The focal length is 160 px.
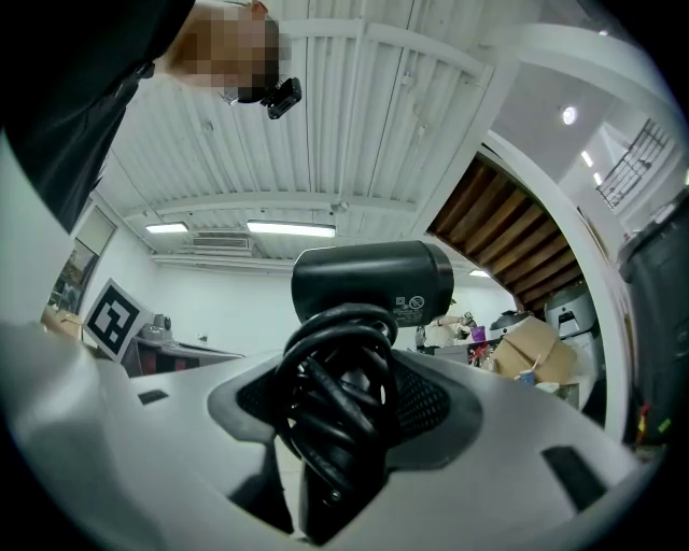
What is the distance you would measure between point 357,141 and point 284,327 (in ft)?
9.480

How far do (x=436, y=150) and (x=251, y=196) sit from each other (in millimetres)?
2212

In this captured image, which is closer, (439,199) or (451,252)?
(439,199)

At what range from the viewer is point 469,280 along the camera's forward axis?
354.9 cm

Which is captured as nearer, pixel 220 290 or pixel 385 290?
pixel 385 290

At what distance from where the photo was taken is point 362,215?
7.345ft

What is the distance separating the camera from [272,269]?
3022 mm

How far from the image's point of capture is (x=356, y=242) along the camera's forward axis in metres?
2.781

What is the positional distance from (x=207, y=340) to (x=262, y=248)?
81.67 inches

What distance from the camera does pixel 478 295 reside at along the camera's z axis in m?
3.374

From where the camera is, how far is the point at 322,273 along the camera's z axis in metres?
0.114

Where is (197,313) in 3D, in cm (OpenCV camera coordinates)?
(-294.6, 83.6, 250.4)

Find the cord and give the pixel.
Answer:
(328, 413)

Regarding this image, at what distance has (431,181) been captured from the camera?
60.01 inches

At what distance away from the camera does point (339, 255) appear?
11.9cm

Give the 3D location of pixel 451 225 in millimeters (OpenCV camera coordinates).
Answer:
(1472, -646, 2001)

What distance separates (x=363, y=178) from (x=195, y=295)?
3.787 metres

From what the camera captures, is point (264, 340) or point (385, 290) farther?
point (264, 340)
